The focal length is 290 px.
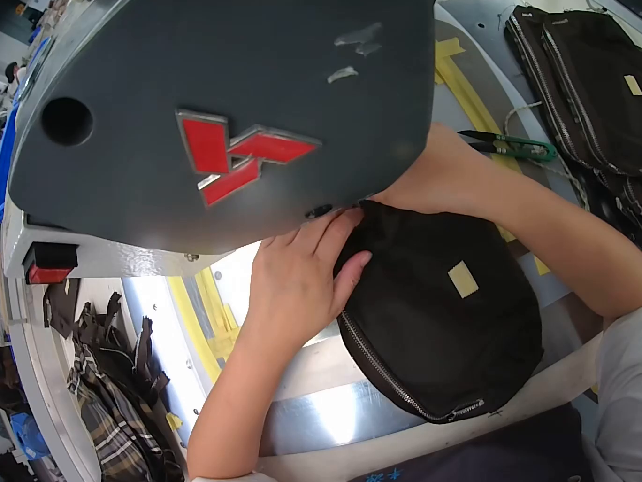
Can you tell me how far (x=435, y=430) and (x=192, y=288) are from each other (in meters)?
0.32

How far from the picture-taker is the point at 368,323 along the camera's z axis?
254 millimetres

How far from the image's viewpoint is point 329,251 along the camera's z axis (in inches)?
8.86

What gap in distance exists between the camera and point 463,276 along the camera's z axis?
0.768 ft

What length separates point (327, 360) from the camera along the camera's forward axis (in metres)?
0.27

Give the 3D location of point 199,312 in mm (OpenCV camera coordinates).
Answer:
(-142, 81, 308)

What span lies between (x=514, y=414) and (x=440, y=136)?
0.29 meters

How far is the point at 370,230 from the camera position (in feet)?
0.85

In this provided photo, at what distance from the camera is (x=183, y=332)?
1.034ft

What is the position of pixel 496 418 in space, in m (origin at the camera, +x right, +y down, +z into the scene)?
(0.186, 0.191, 0.224)

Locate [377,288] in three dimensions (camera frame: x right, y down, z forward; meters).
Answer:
(0.050, 0.042, 0.255)

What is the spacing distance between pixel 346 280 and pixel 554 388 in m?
0.27

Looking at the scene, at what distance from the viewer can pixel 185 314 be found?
315 millimetres

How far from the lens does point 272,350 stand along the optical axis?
0.22m

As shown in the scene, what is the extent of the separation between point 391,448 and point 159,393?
12.54 inches

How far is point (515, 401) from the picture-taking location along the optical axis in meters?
0.22

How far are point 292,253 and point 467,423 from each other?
0.25 m
